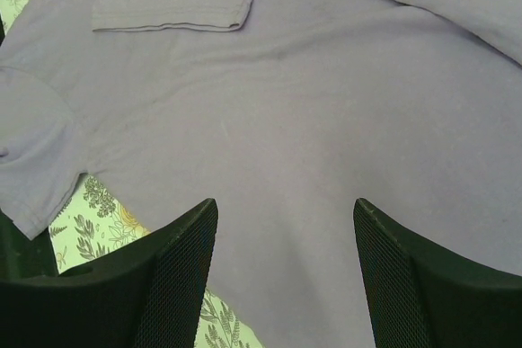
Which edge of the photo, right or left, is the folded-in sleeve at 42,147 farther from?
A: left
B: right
B

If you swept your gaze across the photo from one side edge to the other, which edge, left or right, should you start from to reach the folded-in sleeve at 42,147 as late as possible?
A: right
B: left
A

